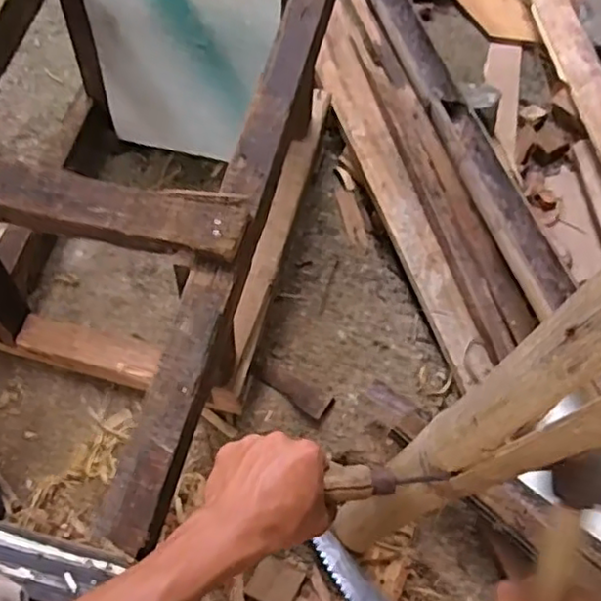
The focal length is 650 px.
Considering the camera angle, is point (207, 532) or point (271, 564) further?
point (271, 564)

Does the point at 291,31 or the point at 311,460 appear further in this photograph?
the point at 291,31

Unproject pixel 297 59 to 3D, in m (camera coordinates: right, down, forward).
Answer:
(-0.008, -0.258, 0.797)

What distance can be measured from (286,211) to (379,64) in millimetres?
357

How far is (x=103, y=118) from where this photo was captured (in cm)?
115.3

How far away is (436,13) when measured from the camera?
1.396 meters

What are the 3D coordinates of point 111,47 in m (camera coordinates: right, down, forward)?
(-0.290, -0.365, 1.052)

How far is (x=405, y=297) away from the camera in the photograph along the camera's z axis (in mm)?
1040

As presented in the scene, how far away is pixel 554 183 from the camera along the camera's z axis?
1.146 metres

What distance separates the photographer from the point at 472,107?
3.725 ft

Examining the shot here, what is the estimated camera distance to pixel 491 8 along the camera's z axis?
4.523ft

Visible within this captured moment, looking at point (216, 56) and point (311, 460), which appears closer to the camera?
point (311, 460)

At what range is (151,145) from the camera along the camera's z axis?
1.163 metres

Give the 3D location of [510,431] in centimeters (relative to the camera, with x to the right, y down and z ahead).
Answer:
(13.3, 8.8, 41.8)

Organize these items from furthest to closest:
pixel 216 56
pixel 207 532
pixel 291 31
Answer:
pixel 216 56
pixel 291 31
pixel 207 532

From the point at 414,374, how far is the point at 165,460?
1.714ft

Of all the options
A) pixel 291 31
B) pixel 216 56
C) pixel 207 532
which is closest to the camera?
pixel 207 532

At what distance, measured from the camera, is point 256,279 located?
0.950 metres

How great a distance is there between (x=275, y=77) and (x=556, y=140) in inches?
24.31

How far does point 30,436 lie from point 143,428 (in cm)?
44.3

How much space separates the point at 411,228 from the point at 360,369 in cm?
24.2

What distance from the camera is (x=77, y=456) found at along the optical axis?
87.3 centimetres

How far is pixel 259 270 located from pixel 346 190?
10.38 inches
